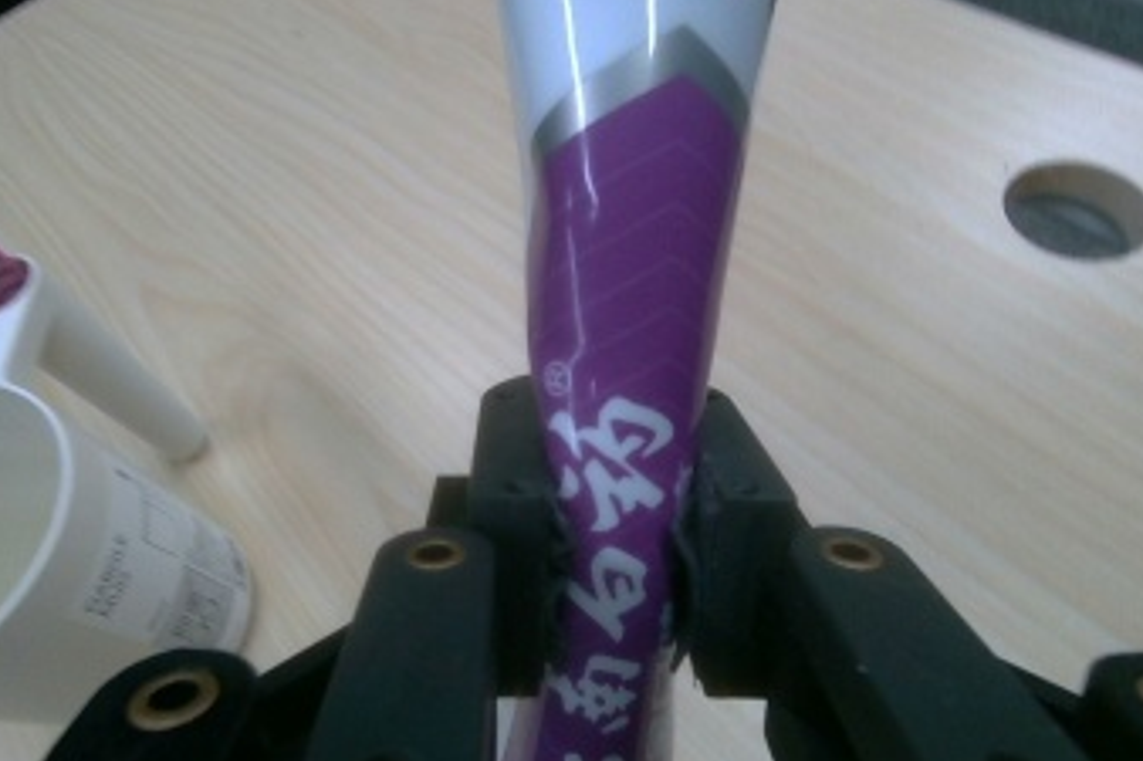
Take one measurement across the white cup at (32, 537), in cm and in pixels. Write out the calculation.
Real span ≈ 11.7 cm
Edges: (32, 268), (32, 718)
Span in pixels = 718 - 268 = 450 px
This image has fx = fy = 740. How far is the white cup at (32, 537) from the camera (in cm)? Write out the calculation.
Depth = focal length × real span / span in pixels = 740 × 11.7 / 450 = 19.2 cm
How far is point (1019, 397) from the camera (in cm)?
23.9
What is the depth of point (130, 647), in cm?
19.0
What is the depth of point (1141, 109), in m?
0.287
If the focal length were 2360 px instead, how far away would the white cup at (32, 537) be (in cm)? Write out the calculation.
Depth = focal length × real span / span in pixels = 2360 × 11.7 / 450 = 61.4 cm
